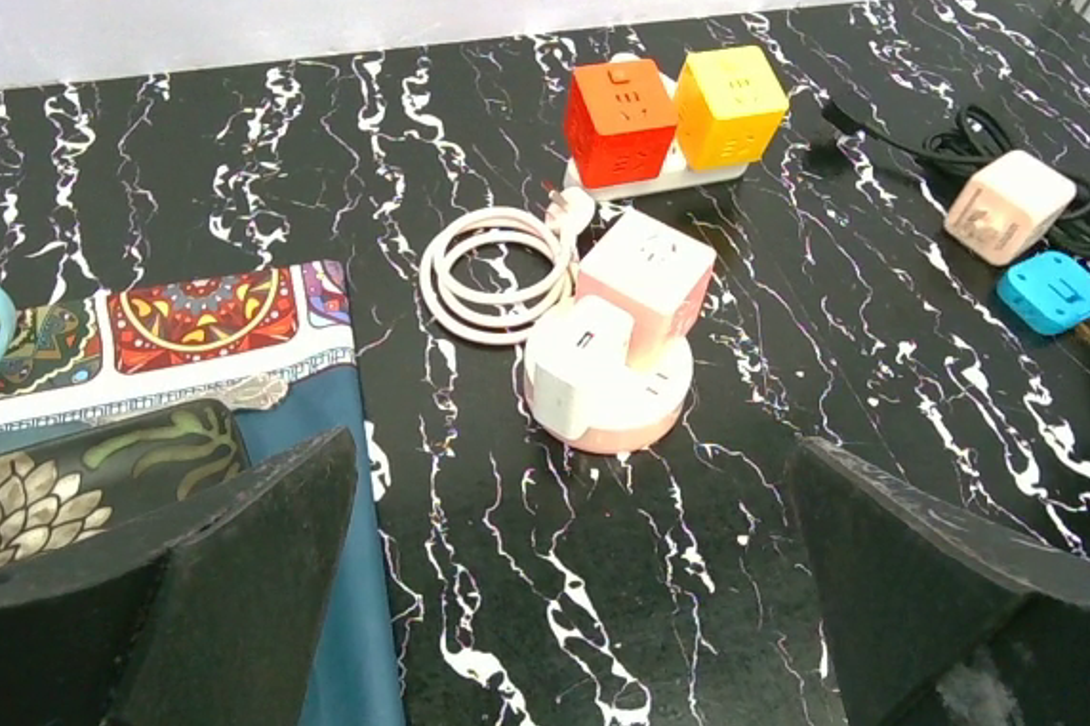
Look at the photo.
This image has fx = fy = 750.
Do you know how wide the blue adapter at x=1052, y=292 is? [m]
Roughly 0.057 metres.
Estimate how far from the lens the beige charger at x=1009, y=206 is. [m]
Roughly 0.530 metres.
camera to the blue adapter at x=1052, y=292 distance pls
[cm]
Roughly 51.4 centimetres.
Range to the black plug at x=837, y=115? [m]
Roughly 0.630 metres.
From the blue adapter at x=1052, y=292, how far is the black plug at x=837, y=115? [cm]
Roughly 22.7 centimetres.
